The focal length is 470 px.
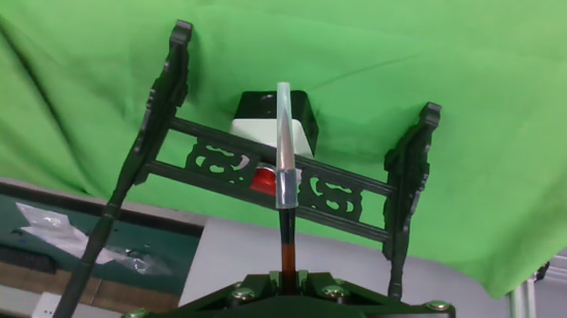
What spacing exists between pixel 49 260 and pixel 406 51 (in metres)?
1.572

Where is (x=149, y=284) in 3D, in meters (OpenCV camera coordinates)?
(-0.455, 0.427, 1.622)

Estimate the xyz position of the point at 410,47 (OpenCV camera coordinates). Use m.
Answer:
(0.106, -0.093, 0.388)

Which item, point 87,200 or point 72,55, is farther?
point 87,200

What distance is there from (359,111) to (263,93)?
9.8 cm

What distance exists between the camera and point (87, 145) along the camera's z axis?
2.135ft

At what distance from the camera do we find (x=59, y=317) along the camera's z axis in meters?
0.326

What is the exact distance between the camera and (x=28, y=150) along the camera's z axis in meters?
0.685

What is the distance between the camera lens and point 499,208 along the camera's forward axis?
0.572 metres

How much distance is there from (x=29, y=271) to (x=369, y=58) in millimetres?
1834

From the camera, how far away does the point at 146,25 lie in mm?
430

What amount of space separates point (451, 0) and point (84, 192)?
65.5 cm

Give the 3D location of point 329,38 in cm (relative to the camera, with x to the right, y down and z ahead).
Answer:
(3.9, -10.3, 39.8)

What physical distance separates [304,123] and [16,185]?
1020mm

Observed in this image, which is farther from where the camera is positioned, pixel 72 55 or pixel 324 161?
pixel 324 161

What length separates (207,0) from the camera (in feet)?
1.282

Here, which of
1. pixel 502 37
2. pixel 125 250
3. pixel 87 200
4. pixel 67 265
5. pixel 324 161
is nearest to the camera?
pixel 502 37

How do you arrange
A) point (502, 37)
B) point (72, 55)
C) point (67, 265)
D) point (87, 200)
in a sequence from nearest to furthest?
point (502, 37), point (72, 55), point (87, 200), point (67, 265)

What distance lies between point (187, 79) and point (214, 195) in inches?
10.79

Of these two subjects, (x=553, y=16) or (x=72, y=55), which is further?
(x=72, y=55)

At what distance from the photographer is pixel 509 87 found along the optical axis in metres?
0.402

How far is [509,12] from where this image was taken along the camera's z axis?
0.342 metres

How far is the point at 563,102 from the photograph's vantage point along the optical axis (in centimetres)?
40.4
